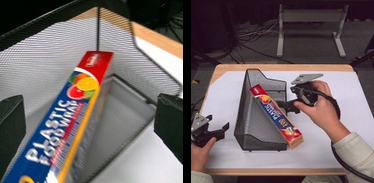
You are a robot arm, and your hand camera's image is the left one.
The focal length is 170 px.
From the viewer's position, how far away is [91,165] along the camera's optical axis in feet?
0.81

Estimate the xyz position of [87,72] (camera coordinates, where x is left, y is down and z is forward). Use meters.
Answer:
(0.007, -0.029, 0.254)

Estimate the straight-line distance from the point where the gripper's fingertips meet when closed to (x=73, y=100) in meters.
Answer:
0.10

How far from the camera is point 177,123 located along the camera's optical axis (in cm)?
8.4

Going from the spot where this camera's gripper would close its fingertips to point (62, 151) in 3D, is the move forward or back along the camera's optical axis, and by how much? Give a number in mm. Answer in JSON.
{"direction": "forward", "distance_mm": 50}

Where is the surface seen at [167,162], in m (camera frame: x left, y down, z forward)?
(-0.113, 0.106, 0.260)

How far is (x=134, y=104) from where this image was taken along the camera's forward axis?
317 mm

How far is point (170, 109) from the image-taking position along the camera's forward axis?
89 millimetres

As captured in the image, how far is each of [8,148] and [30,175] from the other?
0.09 metres

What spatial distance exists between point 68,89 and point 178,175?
0.20 m

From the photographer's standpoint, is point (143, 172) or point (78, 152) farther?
point (143, 172)

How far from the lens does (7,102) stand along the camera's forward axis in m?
0.08

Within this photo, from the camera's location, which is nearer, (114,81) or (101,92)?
(101,92)

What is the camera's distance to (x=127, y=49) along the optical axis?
286mm

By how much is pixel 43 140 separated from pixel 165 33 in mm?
1703

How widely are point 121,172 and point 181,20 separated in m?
1.89

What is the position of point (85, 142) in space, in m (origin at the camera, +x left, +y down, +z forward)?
(0.008, 0.062, 0.200)

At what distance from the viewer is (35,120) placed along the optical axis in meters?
0.30

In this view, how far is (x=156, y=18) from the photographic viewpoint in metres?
1.50

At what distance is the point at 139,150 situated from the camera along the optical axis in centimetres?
26.8

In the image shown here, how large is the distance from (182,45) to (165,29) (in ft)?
4.42

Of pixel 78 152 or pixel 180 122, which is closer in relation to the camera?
pixel 180 122

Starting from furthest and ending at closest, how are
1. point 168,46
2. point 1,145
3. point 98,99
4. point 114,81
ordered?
1. point 168,46
2. point 114,81
3. point 98,99
4. point 1,145

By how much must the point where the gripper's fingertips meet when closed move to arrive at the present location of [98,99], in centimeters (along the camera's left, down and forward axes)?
(-1.2, 0.5, 12.6)

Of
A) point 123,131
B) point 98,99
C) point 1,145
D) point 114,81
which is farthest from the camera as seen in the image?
point 114,81

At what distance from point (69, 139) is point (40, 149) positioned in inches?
1.19

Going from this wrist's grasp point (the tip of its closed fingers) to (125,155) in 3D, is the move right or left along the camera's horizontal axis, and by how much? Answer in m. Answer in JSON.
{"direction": "right", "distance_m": 0.054}
